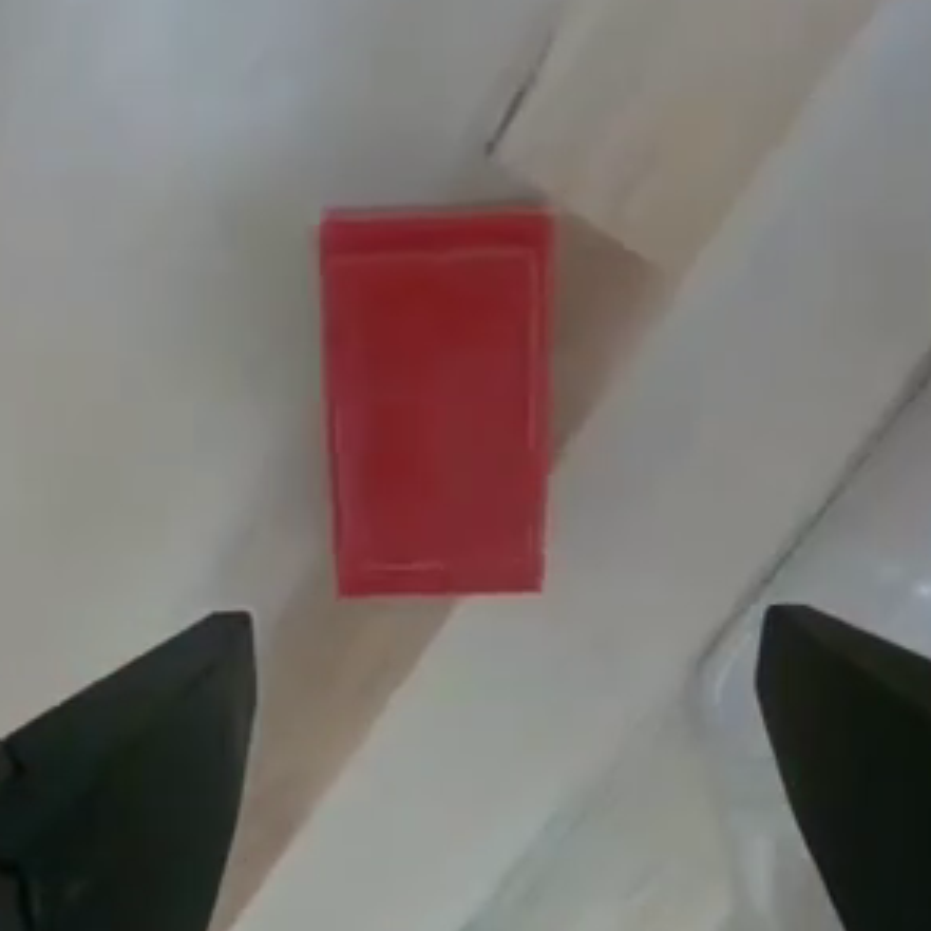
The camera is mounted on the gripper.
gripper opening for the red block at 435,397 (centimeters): 3.6
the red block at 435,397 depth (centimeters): 16.5
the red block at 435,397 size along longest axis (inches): 2.6
